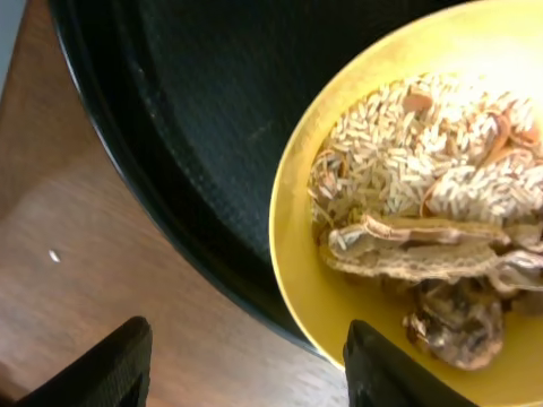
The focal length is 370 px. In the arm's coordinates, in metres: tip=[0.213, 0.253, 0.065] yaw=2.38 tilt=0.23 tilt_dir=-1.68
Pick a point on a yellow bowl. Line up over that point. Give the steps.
Yellow bowl: at (534, 43)
Going straight down, the gripper lands at: (270, 238)
Gap right in the image: about 0.080 m
Gap up in the image: about 0.077 m
Image right, in the arm's axes = (cos(yaw), sin(yaw)) = (cos(2.38), sin(2.38)) = (-0.724, 0.690)
Image up, in the arm's axes = (-sin(yaw), cos(yaw)) = (-0.690, -0.724)
Move = gap right * image right + gap up * image up = 0.080 * (-0.724, 0.690) + 0.077 * (-0.690, -0.724) = (-0.111, -0.001) m
Target = tip + move = (0.213, 0.253) + (-0.111, -0.001) = (0.102, 0.252) m
Length of the move = sqrt((-0.111)^2 + (-0.001)^2) = 0.111 m
Lined up already (within 0.02 m)? 0.111 >= 0.02, so no
